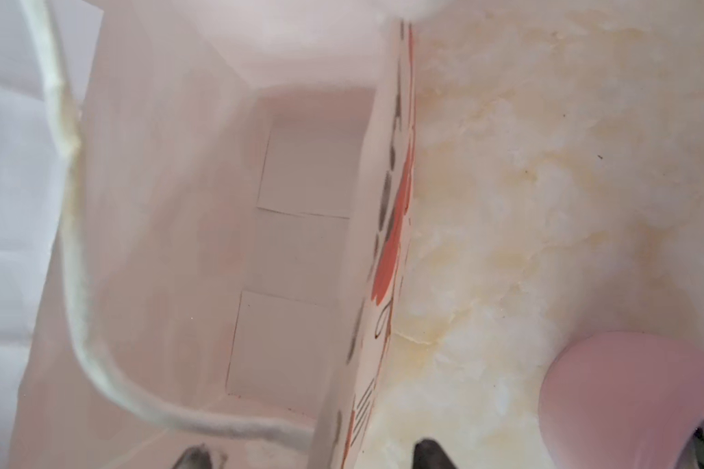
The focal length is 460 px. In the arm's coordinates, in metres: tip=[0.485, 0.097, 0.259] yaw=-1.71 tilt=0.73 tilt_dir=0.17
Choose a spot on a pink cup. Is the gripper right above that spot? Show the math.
Pink cup: at (631, 391)
Where the gripper would land: (304, 467)
Gap right in the image ≈ 0.109 m
Gap up in the image ≈ -0.002 m
Image right, in the arm's axes = (cos(yaw), sin(yaw)) = (cos(-1.71), sin(-1.71)) = (-0.139, -0.990)
Image up, in the arm's axes = (-sin(yaw), cos(yaw)) = (0.990, -0.139)
Move = gap right × image right + gap up × image up = 0.109 × (-0.139, -0.990) + (-0.002) × (0.990, -0.139) = (-0.017, -0.108) m
Goal = tip + move = (0.485, 0.097) + (-0.017, -0.108) = (0.468, -0.011) m
Length of the move = √((-0.017)² + (-0.108)²) = 0.109 m
Lined up (within 0.02 m)? 0.109 ≥ 0.02, so no
